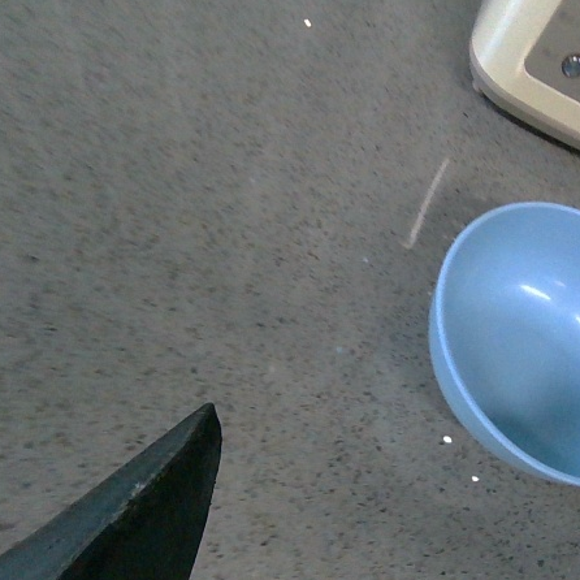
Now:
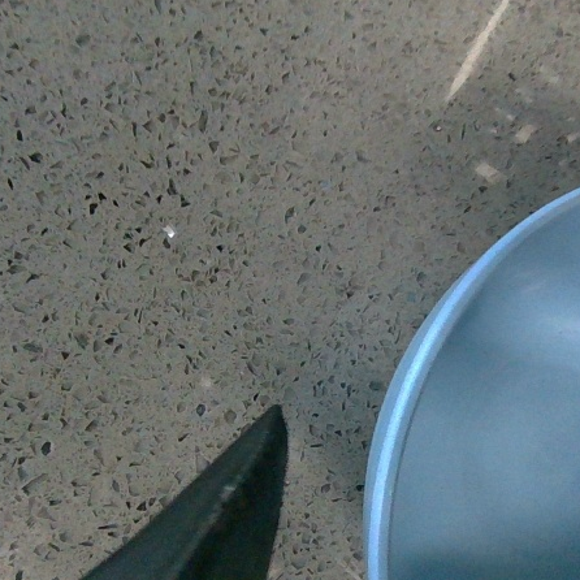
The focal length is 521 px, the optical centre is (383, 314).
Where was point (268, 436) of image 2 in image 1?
on the gripper
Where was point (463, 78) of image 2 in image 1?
[432, 193]
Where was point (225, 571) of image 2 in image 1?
on the gripper
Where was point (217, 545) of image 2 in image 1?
on the gripper
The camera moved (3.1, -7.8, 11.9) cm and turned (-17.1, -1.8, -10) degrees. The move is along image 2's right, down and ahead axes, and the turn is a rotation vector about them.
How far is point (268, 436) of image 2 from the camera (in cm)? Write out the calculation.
Match in image 1: it moves with the camera, so can't triangulate
Depth by eye ≈ 8.8 cm
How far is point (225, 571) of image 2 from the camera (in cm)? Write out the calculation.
Match in image 1: it moves with the camera, so can't triangulate
Depth by eye ≈ 7.2 cm
